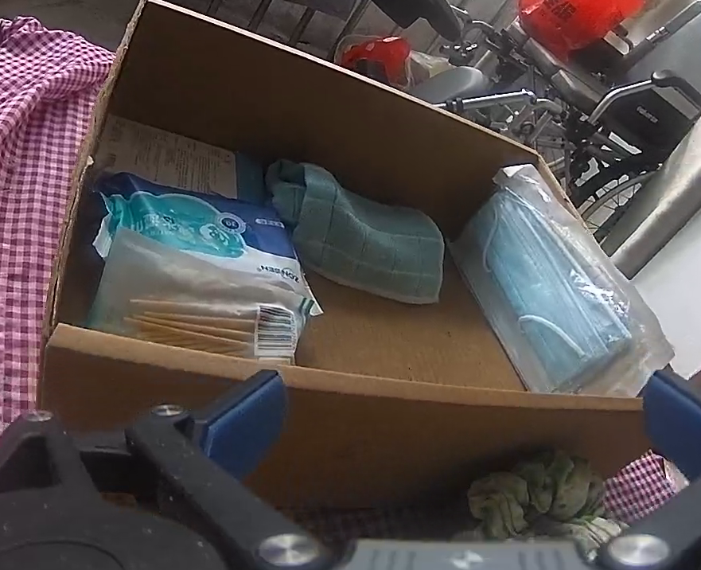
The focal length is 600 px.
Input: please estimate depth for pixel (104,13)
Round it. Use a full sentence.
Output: As far as I can tell, pixel (104,13) is 1.5 metres from the camera.
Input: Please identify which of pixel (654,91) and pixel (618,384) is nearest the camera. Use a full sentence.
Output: Of pixel (654,91) and pixel (618,384), the camera is closer to pixel (618,384).
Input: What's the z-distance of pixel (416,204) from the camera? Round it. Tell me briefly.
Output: The depth of pixel (416,204) is 0.5 metres.
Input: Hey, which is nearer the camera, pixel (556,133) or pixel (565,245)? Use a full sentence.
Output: When pixel (556,133) and pixel (565,245) are compared by distance to the camera, the closer is pixel (565,245).
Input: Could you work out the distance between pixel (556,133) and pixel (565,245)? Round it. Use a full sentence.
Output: The segment joining pixel (556,133) and pixel (565,245) has a length of 0.9 metres.
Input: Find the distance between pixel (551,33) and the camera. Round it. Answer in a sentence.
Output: The distance from the camera to pixel (551,33) comes out to 1.4 metres.
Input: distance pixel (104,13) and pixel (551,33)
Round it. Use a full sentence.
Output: The real-world distance between pixel (104,13) and pixel (551,33) is approximately 1.2 metres.
